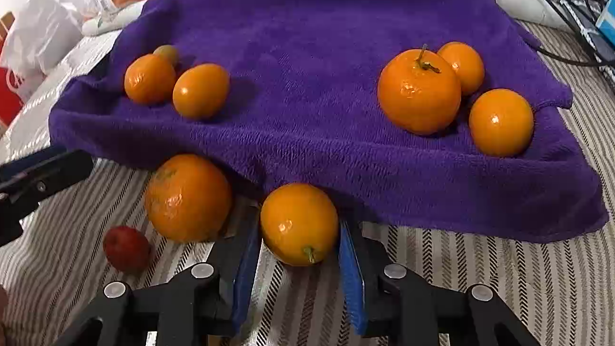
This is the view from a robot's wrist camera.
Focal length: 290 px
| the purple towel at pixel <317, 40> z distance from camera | 22.1 centimeters |
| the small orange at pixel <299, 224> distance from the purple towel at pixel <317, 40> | 16.2 centimeters |
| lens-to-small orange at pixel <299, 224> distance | 10.1 centimeters |
